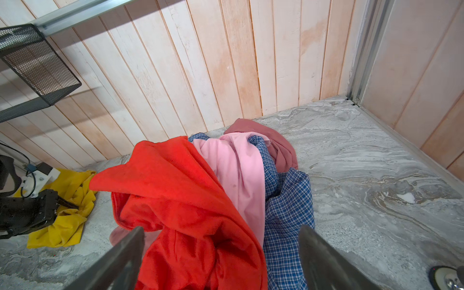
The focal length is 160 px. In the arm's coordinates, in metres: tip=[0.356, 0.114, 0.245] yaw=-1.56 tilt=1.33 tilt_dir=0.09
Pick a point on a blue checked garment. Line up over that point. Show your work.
Blue checked garment: at (286, 215)
Going straight down, the gripper lands at: (251, 276)
Offset right in the picture ≈ 0.051 m
Offset up in the picture ≈ 0.067 m
Picture right, in the arm's axes = (cos(yaw), sin(yaw)) = (cos(-1.56), sin(-1.56)) = (0.011, -1.000)
Picture up, in the arm's axes = (-sin(yaw), cos(yaw)) = (1.000, 0.011)
Move = offset right * picture right + offset up * picture up = 0.051 * (0.011, -1.000) + 0.067 * (1.000, 0.011) = (0.068, -0.050) m
New position = tip + move = (0.356, 0.114) + (0.068, -0.050) = (0.424, 0.064) m
Distance to move = sqrt(0.068^2 + (-0.050)^2) = 0.084 m
Lined up before the move (within 0.02 m)? 0.084 >= 0.02, so no
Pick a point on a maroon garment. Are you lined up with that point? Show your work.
Maroon garment: at (278, 143)
Going straight down, the gripper lands at: (251, 276)
Offset right in the picture ≈ 0.087 m
Offset up in the picture ≈ 0.256 m
Picture right, in the arm's axes = (cos(yaw), sin(yaw)) = (cos(-1.56), sin(-1.56)) = (0.011, -1.000)
Picture up, in the arm's axes = (-sin(yaw), cos(yaw)) = (1.000, 0.011)
Move = offset right * picture right + offset up * picture up = 0.087 * (0.011, -1.000) + 0.256 * (1.000, 0.011) = (0.257, -0.084) m
New position = tip + move = (0.356, 0.114) + (0.257, -0.084) = (0.613, 0.030) m
Distance to move = sqrt(0.257^2 + (-0.084)^2) = 0.270 m
Lined up (within 0.02 m)? 0.270 >= 0.02, so no
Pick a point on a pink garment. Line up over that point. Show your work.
Pink garment: at (235, 170)
Going straight down, the gripper lands at: (251, 276)
Offset right in the picture ≈ -0.011 m
Offset up in the picture ≈ 0.149 m
Picture right, in the arm's axes = (cos(yaw), sin(yaw)) = (cos(-1.56), sin(-1.56)) = (0.011, -1.000)
Picture up, in the arm's axes = (-sin(yaw), cos(yaw)) = (1.000, 0.011)
Move = offset right * picture right + offset up * picture up = -0.011 * (0.011, -1.000) + 0.149 * (1.000, 0.011) = (0.149, 0.013) m
New position = tip + move = (0.356, 0.114) + (0.149, 0.013) = (0.505, 0.127) m
Distance to move = sqrt(0.149^2 + 0.013^2) = 0.150 m
Lined up before the move (within 0.02 m)? 0.150 >= 0.02, so no
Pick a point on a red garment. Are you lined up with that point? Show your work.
Red garment: at (180, 191)
Going straight down, the gripper lands at: (251, 276)
Offset right in the picture ≈ -0.065 m
Offset up in the picture ≈ 0.071 m
Picture right, in the arm's axes = (cos(yaw), sin(yaw)) = (cos(-1.56), sin(-1.56)) = (0.011, -1.000)
Picture up, in the arm's axes = (-sin(yaw), cos(yaw)) = (1.000, 0.011)
Move = offset right * picture right + offset up * picture up = -0.065 * (0.011, -1.000) + 0.071 * (1.000, 0.011) = (0.070, 0.066) m
New position = tip + move = (0.356, 0.114) + (0.070, 0.066) = (0.426, 0.180) m
Distance to move = sqrt(0.070^2 + 0.066^2) = 0.096 m
Lined up (within 0.02 m)? 0.096 >= 0.02, so no
